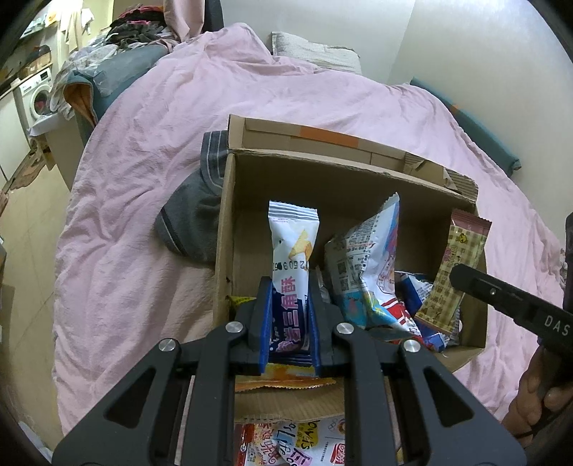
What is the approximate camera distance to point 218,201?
24.8cm

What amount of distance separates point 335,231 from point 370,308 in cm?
12.8

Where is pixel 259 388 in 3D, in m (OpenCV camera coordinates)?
(-0.023, 0.127, 0.144)

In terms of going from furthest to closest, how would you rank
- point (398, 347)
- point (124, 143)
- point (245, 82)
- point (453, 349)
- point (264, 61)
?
point (264, 61) → point (245, 82) → point (124, 143) → point (453, 349) → point (398, 347)

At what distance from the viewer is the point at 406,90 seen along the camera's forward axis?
0.852 m

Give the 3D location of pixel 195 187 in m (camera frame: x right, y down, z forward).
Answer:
(-0.117, -0.055, 0.260)

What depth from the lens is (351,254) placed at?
0.156 m

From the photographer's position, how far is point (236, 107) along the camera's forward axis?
44.4cm

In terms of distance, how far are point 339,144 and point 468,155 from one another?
780mm

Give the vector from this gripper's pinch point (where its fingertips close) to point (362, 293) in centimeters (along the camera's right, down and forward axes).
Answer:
(5.0, 0.7, 0.6)

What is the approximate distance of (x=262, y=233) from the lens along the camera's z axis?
9.09 inches

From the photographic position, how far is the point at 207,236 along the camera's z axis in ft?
0.755

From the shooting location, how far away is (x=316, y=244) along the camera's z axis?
23.9 cm

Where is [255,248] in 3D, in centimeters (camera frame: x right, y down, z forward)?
(-3.3, 1.8, 22.5)

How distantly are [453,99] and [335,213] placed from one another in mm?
1349

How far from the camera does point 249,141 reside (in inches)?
11.58

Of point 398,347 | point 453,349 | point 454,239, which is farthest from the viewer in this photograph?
point 453,349

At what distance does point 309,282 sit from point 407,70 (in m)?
1.797

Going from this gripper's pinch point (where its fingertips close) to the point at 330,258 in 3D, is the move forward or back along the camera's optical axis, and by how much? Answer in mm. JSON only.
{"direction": "forward", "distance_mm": 61}

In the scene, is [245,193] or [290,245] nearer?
[290,245]

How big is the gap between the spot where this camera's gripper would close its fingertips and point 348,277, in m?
0.056

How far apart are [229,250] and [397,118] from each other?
799 mm

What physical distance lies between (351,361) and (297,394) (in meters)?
0.115

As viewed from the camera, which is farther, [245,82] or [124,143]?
[245,82]

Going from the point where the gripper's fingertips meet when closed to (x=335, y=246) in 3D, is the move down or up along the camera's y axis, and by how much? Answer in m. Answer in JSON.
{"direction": "up", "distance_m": 0.021}

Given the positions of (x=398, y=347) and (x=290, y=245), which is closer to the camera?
(x=398, y=347)

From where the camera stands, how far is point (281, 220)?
4.51 inches
